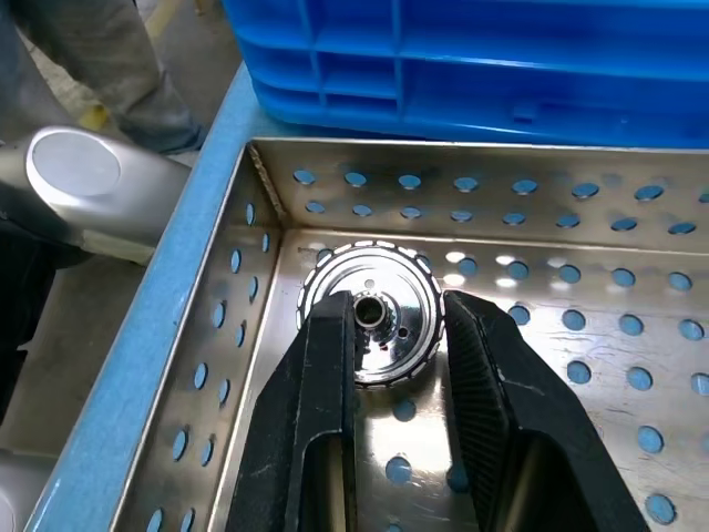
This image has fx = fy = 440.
The distance between the lens and point (175, 440) is 3.7 in.
The distance between the lens and point (114, 243) is 12.1 in.
The distance between the lens and point (612, 368) is 4.5 in.
